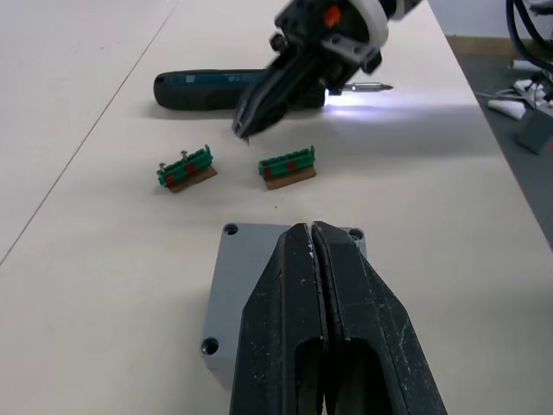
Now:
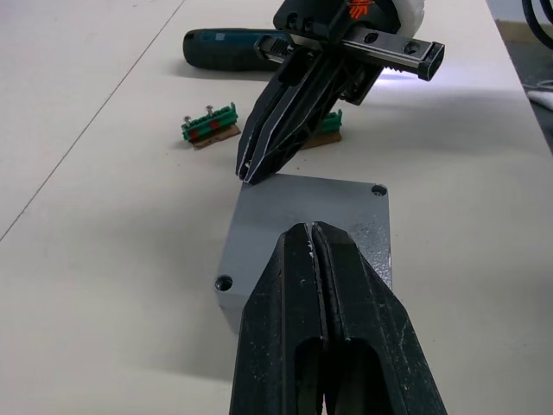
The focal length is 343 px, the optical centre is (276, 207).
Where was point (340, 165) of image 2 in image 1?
[317, 201]
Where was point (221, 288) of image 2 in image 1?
[208, 351]
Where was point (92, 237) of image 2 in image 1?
[71, 295]
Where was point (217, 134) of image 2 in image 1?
[193, 177]
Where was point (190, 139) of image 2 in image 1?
[166, 184]
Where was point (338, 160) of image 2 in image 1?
[314, 196]
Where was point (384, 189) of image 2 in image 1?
[361, 233]
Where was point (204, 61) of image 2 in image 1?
[176, 103]
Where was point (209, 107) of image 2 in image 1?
[183, 152]
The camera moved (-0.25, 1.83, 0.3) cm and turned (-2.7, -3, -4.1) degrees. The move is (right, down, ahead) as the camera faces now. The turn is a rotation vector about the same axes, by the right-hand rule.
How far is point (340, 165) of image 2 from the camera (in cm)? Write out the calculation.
Match in image 1: (317, 201)
Lens distortion: small
With the camera's turn undone = (317, 201) rotated by (2.7, 3, 4.1) degrees = (336, 188)
Parallax in y = 188 - 165 = 23 px
Pixels from centre = 188 - 207 = -19 px
Depth = (focal length * move down - pixels from centre * move ahead) / parallax = (343 * 1.83 - (-19) * 0.3) / 23 = (627.69 - (-5.7)) / 23 = 633.39 / 23 = 27.5 cm
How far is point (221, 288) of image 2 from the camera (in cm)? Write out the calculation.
Match in image 1: (208, 351)
Lens distortion: small
With the camera's turn undone = (208, 351) rotated by (2.7, 3, 4.1) degrees = (218, 327)
Parallax in y = 327 - 288 = 39 px
Pixels from centre = 327 - 207 = 120 px
Depth = (focal length * move down - pixels from centre * move ahead) / parallax = (343 * 1.83 - 120 * 0.3) / 39 = (627.69 - 36) / 39 = 591.69 / 39 = 15.2 cm
